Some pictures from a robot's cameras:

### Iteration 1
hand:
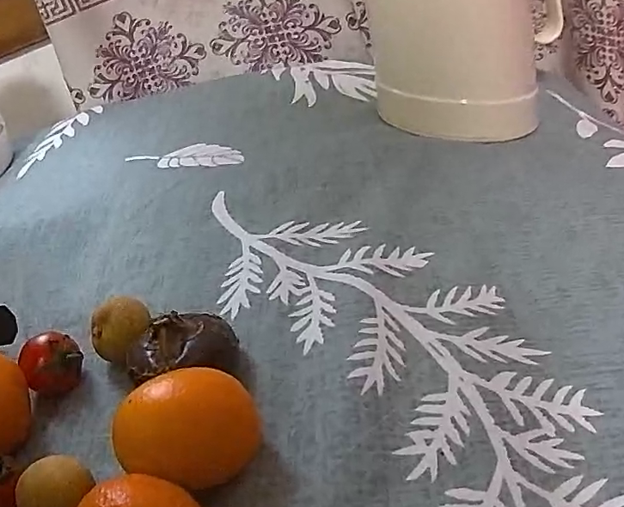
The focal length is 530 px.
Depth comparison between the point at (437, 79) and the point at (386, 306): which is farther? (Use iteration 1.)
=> point at (437, 79)

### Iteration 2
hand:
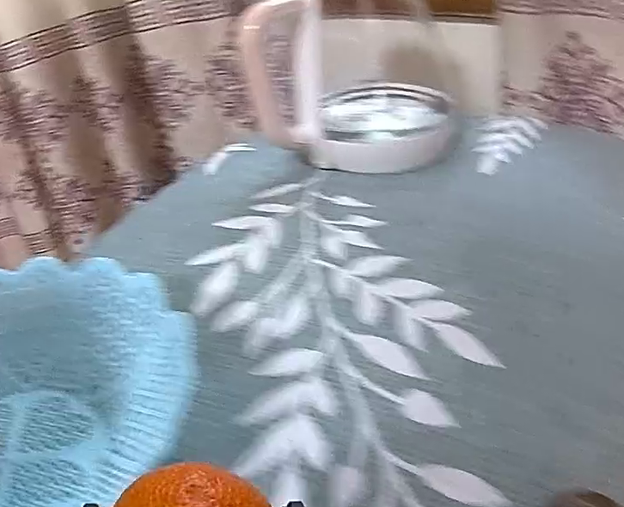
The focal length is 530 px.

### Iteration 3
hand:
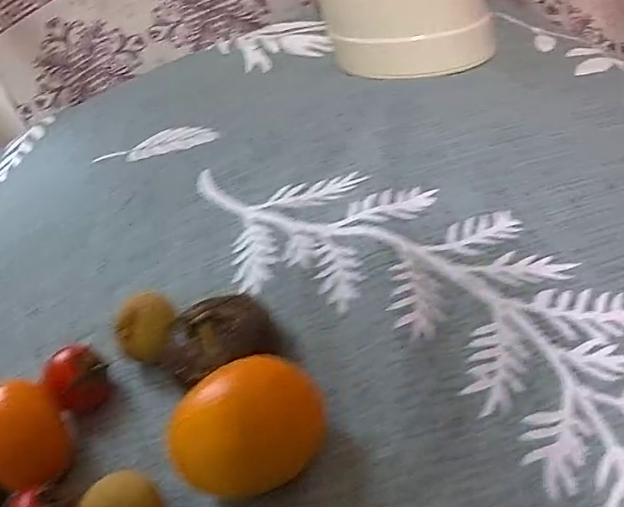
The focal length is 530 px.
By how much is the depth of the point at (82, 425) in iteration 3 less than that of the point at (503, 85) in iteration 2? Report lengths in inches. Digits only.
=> 14.5

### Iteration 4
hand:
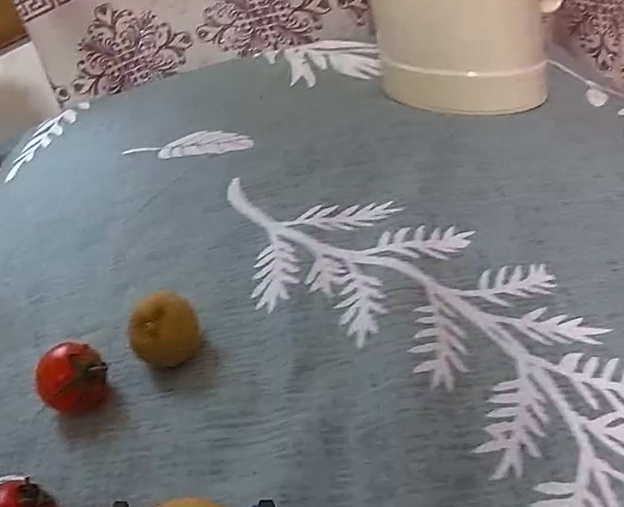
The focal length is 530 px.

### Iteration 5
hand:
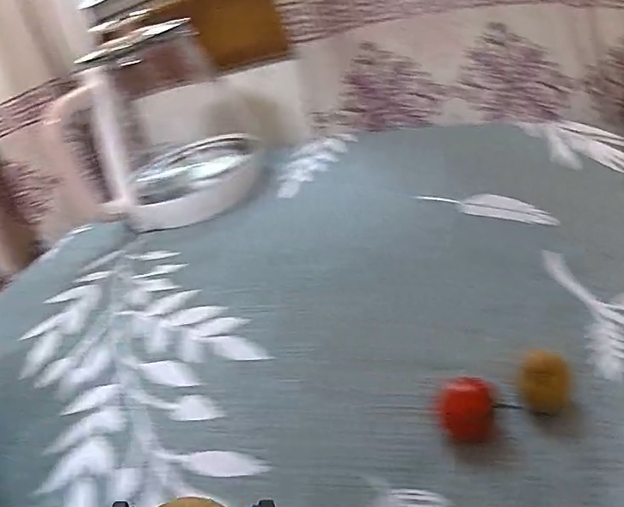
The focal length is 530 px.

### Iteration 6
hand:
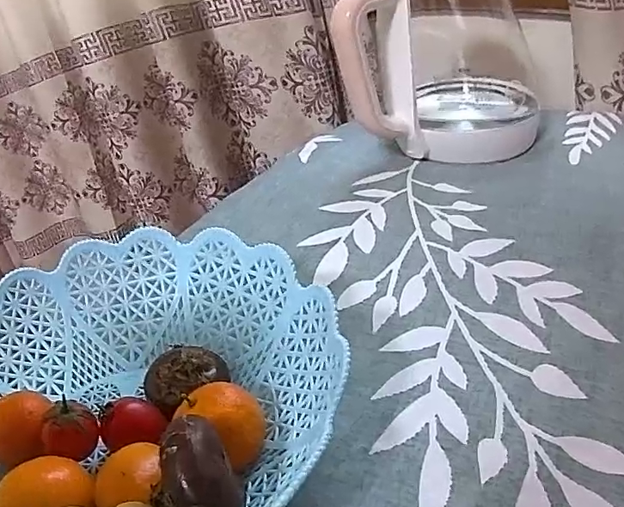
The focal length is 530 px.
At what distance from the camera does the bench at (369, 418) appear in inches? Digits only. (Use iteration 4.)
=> 6.0
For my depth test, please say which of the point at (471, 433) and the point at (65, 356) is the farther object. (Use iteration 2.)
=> point at (65, 356)
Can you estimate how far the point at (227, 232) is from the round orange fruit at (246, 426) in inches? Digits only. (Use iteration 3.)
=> 5.1
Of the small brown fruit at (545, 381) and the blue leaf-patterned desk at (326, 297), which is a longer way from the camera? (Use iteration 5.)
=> blue leaf-patterned desk
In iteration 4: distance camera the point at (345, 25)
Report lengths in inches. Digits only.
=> 20.8
